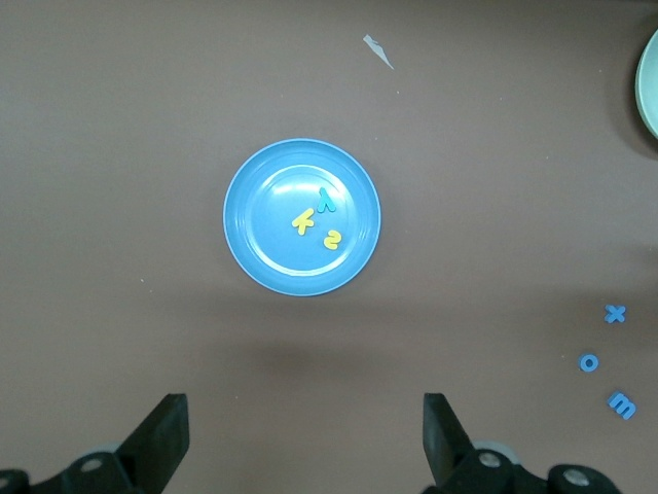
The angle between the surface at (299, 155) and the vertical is 71°.
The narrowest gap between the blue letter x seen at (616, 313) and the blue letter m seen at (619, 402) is 10.0 centimeters.
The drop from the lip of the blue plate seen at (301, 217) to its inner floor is 1.6 centimeters.
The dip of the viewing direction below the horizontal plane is 86°.
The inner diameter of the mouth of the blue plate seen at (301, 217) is 18.7 centimeters.
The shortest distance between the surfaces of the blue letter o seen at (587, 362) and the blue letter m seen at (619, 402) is 4.6 centimeters.
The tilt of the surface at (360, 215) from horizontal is 14°.
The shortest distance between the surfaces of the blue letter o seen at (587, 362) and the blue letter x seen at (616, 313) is 5.0 centimeters.
